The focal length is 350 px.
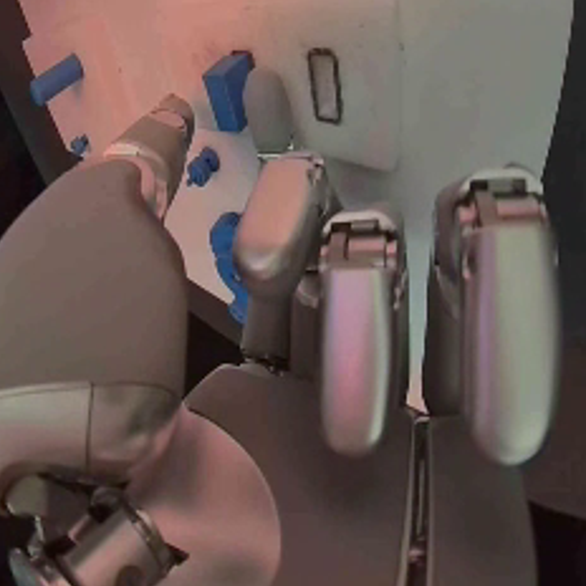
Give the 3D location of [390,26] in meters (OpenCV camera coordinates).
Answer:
(0.034, -0.065, 0.093)

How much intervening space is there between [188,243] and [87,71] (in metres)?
0.140

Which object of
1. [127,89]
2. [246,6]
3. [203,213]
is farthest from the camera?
[203,213]

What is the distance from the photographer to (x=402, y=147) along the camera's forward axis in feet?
0.410

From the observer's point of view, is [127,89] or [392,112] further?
[127,89]

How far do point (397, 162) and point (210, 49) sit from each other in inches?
3.54

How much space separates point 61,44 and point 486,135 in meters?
0.272

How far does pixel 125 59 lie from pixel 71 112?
0.103m

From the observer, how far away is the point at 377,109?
113 mm

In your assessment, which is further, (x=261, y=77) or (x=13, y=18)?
(x=13, y=18)

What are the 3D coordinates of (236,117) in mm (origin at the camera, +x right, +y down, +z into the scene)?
(-21, -54, 122)

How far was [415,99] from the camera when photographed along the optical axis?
0.360 ft

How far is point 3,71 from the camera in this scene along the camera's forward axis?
325mm

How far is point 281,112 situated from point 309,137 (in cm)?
1.7

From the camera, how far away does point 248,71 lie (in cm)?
12.0

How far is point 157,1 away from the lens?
0.422 feet

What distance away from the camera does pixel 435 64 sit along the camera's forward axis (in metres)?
0.098

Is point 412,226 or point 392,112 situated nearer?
point 392,112

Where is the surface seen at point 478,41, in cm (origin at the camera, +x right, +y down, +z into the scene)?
(6.2, -5.8, 8.7)

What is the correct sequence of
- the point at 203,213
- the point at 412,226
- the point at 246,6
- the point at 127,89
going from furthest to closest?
the point at 203,213, the point at 127,89, the point at 412,226, the point at 246,6

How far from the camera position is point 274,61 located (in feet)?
0.386

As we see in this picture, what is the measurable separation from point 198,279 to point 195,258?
2.7 centimetres

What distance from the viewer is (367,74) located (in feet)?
0.346
